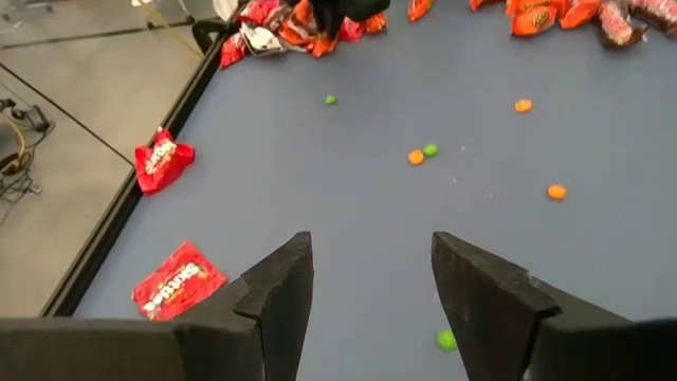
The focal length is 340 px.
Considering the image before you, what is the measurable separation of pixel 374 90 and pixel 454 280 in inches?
15.50

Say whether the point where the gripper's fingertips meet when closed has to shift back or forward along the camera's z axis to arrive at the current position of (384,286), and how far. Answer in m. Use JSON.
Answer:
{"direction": "forward", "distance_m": 0.187}

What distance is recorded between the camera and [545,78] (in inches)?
15.49

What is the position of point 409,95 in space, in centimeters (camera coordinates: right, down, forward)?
(8.6, -12.2, 42.8)

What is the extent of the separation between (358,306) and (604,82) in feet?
1.18

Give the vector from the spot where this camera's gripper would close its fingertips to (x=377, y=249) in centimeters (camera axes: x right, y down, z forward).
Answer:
(2.3, 3.2, 20.9)

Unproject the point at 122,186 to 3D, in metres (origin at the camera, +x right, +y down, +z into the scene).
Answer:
(-0.275, -0.009, 0.427)

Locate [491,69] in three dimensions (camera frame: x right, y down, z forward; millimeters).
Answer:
(186, -154, 422)

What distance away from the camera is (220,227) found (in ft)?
1.23

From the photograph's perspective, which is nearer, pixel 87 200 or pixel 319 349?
pixel 319 349

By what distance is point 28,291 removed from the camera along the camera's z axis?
4.995 ft

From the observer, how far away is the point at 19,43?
3387mm

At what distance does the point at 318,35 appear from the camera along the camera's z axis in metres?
0.53

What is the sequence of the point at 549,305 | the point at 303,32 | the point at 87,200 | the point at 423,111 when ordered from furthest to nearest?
1. the point at 87,200
2. the point at 303,32
3. the point at 423,111
4. the point at 549,305

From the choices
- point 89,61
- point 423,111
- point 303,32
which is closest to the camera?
point 423,111

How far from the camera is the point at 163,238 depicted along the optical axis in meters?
0.39

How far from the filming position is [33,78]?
2.85 m

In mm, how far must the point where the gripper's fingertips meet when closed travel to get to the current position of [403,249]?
211

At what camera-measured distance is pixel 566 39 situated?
1.381 feet

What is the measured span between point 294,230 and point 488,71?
30.4 cm

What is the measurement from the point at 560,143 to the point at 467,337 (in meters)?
0.33

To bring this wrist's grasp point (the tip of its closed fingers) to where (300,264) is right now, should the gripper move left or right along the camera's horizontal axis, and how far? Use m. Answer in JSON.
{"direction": "left", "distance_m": 0.020}

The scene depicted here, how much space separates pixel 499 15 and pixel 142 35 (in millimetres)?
3220

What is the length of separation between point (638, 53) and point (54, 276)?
6.798 feet

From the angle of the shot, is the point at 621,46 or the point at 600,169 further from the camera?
the point at 621,46

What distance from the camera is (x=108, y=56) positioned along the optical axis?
277.2 centimetres

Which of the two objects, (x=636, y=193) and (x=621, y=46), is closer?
(x=636, y=193)
